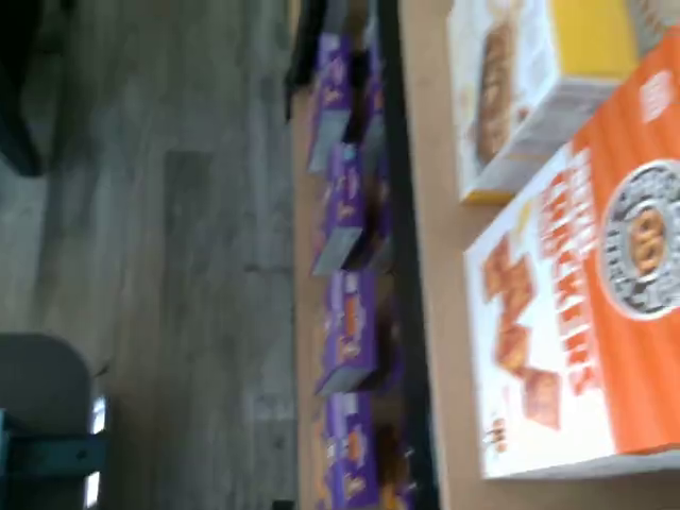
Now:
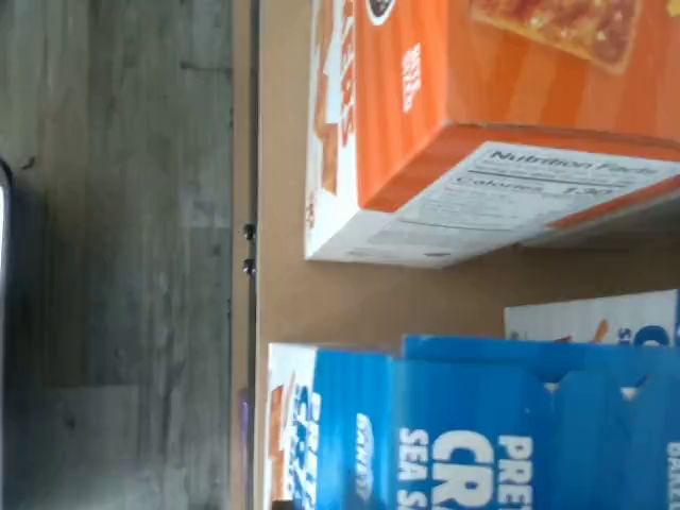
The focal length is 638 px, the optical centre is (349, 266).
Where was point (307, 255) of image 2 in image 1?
[488, 475]
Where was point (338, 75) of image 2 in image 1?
[555, 334]
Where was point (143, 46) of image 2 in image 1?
[212, 255]
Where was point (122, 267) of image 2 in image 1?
[189, 467]
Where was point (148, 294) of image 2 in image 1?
[213, 495]
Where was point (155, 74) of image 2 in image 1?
[222, 280]
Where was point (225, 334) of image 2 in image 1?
out of view
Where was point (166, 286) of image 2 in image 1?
[231, 485]
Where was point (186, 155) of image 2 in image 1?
[250, 352]
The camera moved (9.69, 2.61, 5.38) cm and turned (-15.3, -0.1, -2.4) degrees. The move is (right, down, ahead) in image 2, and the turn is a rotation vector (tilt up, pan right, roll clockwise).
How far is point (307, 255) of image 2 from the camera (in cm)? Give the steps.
Same point in image 1: (488, 475)
Lens distortion: small
With the camera's turn undone = (488, 475) rotated by (15.3, 0.1, 2.4) degrees = (477, 303)
Shift in x = 477 - 307 = 170 px
Pixels from centre = 477 - 349 = 128 px
Depth = (focal length × move right - pixels from centre × move ahead) / shift = (638 × 9.69 - 128 × 5.38) / 170 = (6182.22 - 688.64) / 170 = 5493.58 / 170 = 32.3 cm
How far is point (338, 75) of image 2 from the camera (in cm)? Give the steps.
Same point in image 1: (555, 334)
Lens distortion: small
With the camera's turn undone = (555, 334) rotated by (15.3, 0.1, 2.4) degrees = (558, 171)
Shift in x = 558 - 338 = 220 px
Pixels from centre = 558 - 349 = 209 px
Depth = (focal length × move right - pixels from centre × move ahead) / shift = (638 × 9.69 - 209 × 5.38) / 220 = (6182.22 - 1124.42) / 220 = 5057.8 / 220 = 23.0 cm
